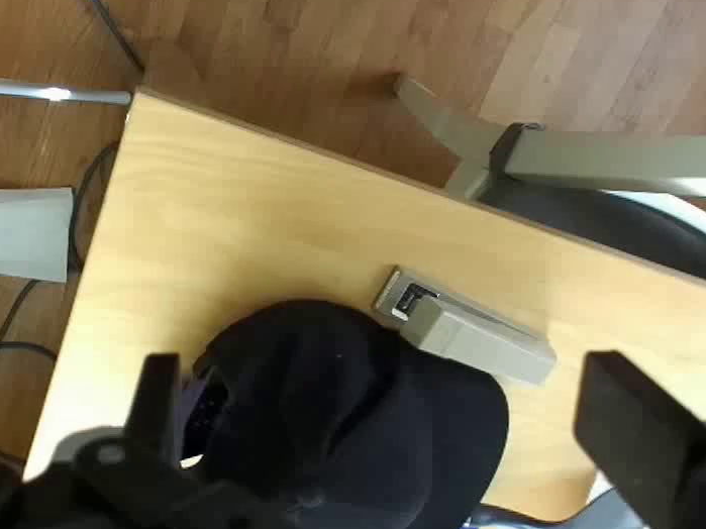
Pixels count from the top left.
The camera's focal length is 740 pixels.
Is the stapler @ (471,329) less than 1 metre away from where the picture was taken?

Yes.

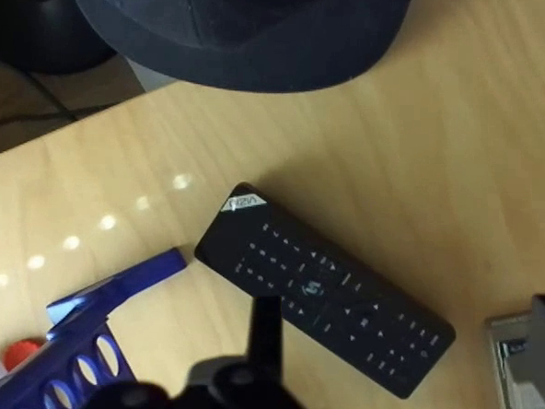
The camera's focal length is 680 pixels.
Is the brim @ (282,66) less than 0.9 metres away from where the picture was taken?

Yes.

